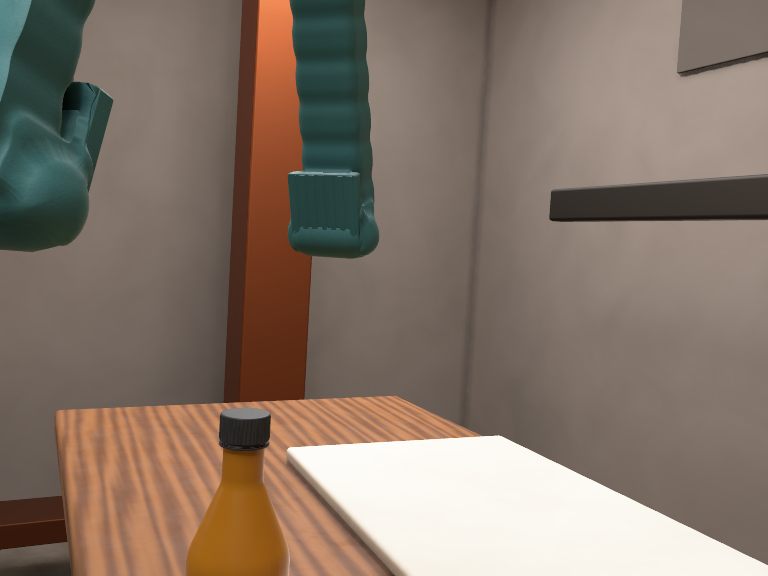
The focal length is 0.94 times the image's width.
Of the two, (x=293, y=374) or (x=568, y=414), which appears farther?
(x=568, y=414)

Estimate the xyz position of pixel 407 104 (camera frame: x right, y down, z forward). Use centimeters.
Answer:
(10.9, -85.4, 336.4)

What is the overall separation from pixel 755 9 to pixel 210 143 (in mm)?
2021

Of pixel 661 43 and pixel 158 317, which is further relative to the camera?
pixel 158 317

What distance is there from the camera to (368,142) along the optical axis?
377 millimetres

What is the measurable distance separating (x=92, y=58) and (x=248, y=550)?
2721 mm

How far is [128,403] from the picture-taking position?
291.7 centimetres

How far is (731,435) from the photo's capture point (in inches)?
88.93

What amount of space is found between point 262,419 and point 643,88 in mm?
2510

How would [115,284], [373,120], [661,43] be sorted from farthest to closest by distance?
1. [373,120]
2. [115,284]
3. [661,43]

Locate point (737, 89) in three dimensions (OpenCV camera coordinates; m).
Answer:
(1.112, -0.625, 2.274)

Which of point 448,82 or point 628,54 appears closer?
point 628,54

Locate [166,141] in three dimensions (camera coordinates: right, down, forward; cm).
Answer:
(-87.4, -58.9, 290.4)

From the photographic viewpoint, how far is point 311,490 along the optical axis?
1.168 metres

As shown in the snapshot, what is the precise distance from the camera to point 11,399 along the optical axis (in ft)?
8.953

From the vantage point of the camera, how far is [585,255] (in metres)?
2.874

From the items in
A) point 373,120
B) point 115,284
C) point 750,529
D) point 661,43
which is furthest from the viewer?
point 373,120

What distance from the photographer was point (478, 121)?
3.540 m

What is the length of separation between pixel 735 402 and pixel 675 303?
387mm

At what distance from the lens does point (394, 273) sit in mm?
3401

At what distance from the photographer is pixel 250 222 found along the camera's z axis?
2.541 metres

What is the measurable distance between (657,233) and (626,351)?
44.7 cm

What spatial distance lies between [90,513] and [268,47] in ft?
6.223
